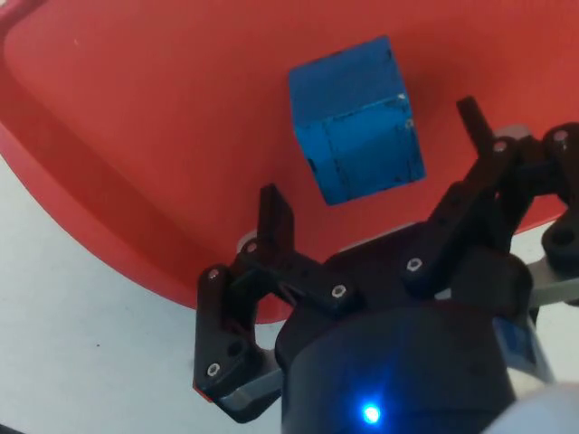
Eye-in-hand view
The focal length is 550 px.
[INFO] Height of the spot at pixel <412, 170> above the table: 5.8 cm
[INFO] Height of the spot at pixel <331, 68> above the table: 1.8 cm
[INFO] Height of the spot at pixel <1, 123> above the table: 2.5 cm
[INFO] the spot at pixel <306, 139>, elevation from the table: 5.7 cm
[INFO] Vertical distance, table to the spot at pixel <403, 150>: 5.8 cm
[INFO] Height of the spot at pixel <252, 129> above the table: 0.0 cm
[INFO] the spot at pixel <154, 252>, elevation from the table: 2.6 cm
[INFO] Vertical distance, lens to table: 24.4 cm
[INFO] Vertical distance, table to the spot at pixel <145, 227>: 1.8 cm
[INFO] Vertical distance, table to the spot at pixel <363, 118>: 5.7 cm
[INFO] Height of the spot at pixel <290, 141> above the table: 0.0 cm
